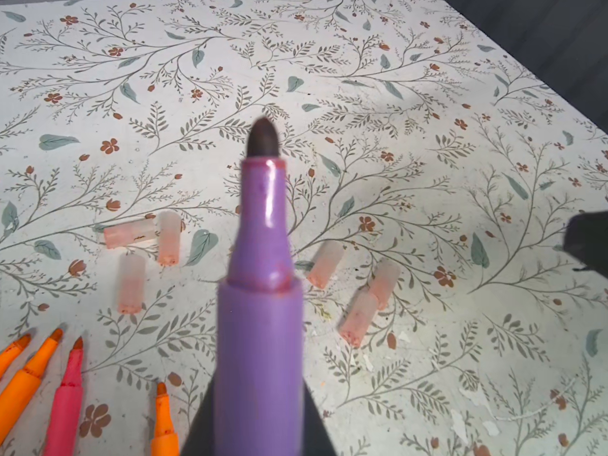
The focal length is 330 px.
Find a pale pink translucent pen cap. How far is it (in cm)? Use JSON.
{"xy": [331, 252], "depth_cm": 27.7}
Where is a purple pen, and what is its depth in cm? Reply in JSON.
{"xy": [275, 435], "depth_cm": 5.8}
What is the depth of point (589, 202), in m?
0.36
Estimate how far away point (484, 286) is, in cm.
28.6
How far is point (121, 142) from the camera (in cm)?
30.8
